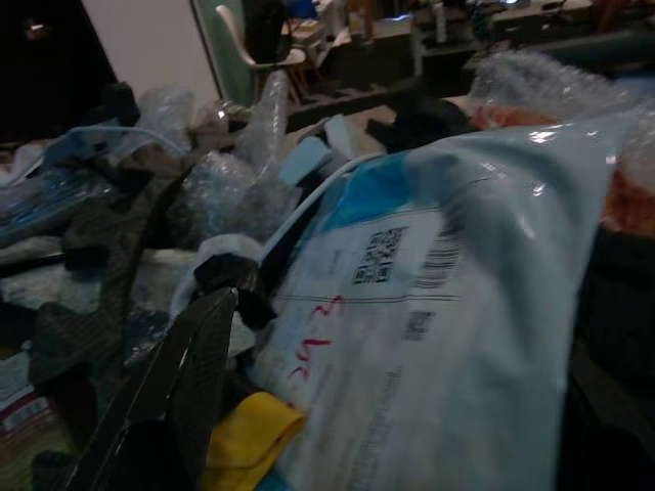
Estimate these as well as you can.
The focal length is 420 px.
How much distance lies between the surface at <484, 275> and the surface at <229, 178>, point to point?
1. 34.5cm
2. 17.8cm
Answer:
2
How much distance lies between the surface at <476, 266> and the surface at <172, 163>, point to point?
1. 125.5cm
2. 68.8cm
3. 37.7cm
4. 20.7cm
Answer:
4
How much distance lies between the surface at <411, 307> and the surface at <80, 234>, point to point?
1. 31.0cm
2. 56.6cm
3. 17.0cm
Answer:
3
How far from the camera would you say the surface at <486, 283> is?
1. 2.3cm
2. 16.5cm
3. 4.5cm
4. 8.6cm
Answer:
4
